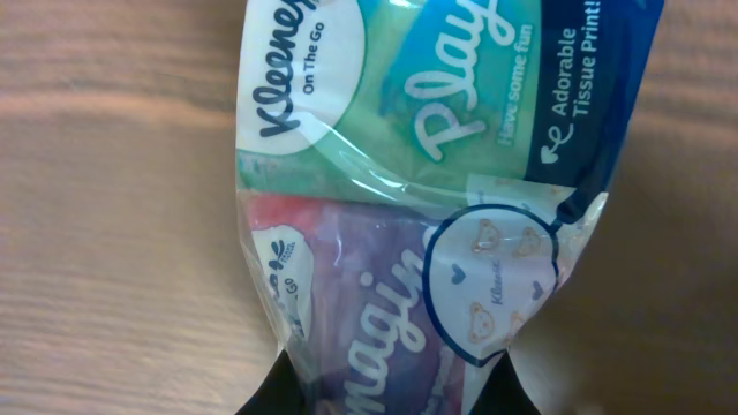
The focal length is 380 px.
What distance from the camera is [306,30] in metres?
0.077

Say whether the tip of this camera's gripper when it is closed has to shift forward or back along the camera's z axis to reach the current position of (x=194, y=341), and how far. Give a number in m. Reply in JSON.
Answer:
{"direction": "forward", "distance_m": 0.046}

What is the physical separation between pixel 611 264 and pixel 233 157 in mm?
142

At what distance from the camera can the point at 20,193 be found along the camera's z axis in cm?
15.2

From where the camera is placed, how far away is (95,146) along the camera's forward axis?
0.149m

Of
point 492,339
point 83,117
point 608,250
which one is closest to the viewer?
point 492,339

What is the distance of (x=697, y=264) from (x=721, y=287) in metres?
0.010

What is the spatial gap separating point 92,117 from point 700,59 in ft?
0.750

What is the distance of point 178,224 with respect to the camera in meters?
0.144

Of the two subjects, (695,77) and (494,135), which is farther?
(695,77)

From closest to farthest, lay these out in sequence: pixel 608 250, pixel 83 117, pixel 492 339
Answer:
1. pixel 492 339
2. pixel 608 250
3. pixel 83 117

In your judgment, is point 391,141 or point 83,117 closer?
point 391,141

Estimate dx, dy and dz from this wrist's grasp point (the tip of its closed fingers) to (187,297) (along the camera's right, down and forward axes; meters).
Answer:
(-0.069, 0.001, 0.047)

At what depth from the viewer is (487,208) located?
2.67 inches

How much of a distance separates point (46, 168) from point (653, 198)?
0.757ft

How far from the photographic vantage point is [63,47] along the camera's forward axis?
6.03 inches

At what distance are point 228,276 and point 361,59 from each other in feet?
0.330

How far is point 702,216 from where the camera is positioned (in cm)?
12.5

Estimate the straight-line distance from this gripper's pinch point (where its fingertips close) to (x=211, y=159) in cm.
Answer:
9.4

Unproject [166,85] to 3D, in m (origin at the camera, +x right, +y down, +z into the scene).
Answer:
(-0.082, -0.049, 0.148)

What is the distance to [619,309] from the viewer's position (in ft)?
0.415

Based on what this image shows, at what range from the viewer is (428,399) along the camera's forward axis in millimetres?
65

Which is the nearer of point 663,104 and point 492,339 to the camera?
point 492,339

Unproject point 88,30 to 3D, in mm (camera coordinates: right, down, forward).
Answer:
(-117, -73, 153)

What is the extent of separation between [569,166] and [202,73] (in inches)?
5.39

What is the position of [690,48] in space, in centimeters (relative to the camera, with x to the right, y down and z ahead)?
(11.1, -5.5, 12.9)

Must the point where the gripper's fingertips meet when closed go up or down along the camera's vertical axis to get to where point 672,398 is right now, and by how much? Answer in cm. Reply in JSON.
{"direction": "down", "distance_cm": 3.0}
